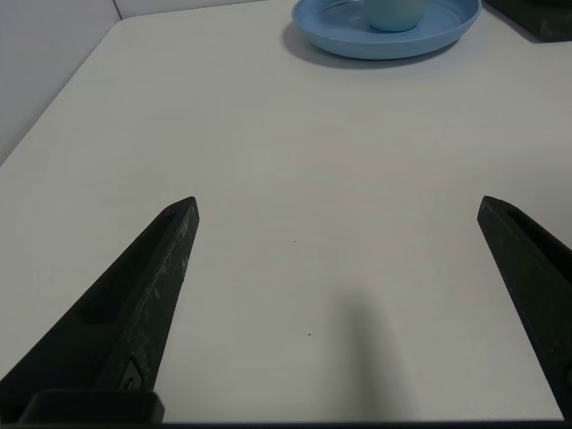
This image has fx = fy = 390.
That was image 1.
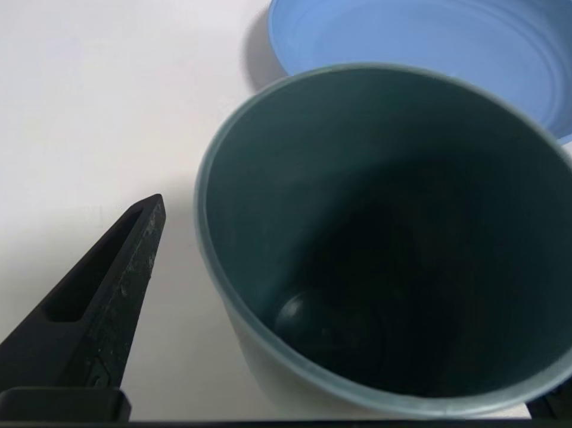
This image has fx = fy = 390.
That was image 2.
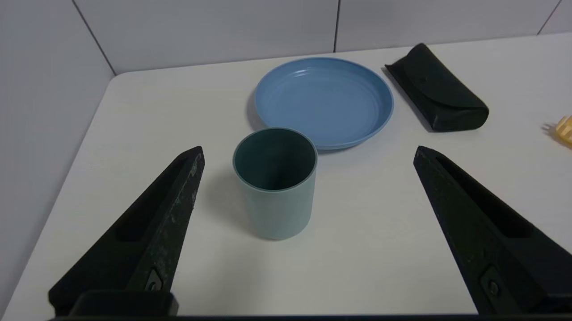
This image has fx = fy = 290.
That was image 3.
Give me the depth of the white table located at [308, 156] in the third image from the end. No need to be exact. The camera is separated from the white table located at [308, 156] in the third image from the end by 286 mm.
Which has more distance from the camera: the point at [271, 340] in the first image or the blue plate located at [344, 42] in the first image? From the camera's viewpoint, the farther of the blue plate located at [344, 42] in the first image and the point at [271, 340] in the first image is the blue plate located at [344, 42] in the first image.
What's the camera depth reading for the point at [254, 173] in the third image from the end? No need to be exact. The range from the camera to the point at [254, 173] in the third image from the end is 280 mm.
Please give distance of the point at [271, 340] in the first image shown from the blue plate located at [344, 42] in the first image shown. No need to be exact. distance from the point at [271, 340] in the first image shown to the blue plate located at [344, 42] in the first image shown is roughly 291 mm
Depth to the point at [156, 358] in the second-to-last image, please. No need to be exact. The distance between the camera and the point at [156, 358] in the second-to-last image comes out to 154 mm.
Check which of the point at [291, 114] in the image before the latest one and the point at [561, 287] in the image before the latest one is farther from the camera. Comparing the point at [291, 114] in the image before the latest one with the point at [561, 287] in the image before the latest one, the object at greater depth is the point at [291, 114] in the image before the latest one.
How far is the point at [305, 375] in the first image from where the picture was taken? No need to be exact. The point at [305, 375] in the first image lies at roughly 173 mm from the camera.
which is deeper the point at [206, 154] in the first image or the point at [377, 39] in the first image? Between the point at [377, 39] in the first image and the point at [206, 154] in the first image, the one that lies farther from the camera is the point at [377, 39] in the first image.
